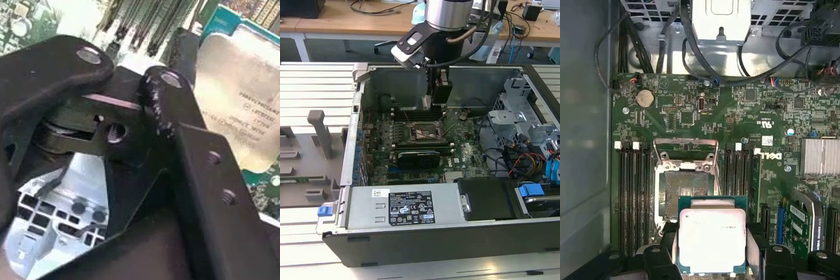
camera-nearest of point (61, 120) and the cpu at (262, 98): Point (61, 120).
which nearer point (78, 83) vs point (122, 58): Point (78, 83).
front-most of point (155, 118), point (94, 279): Point (94, 279).
